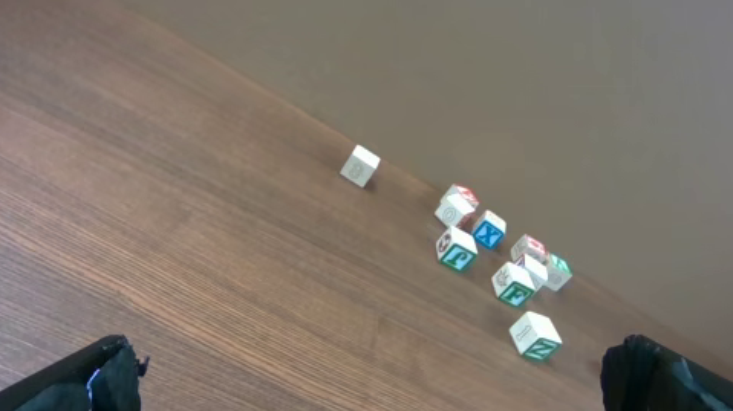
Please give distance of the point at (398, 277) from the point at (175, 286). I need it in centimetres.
Around 20.3 cm.
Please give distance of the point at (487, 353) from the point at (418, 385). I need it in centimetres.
Around 10.1 cm.
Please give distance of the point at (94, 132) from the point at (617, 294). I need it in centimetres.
Around 68.4 cm.
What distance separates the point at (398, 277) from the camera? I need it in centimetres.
It's about 45.3 cm away.
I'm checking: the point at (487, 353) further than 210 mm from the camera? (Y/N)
Y
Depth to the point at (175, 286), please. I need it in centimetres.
About 31.6 cm.
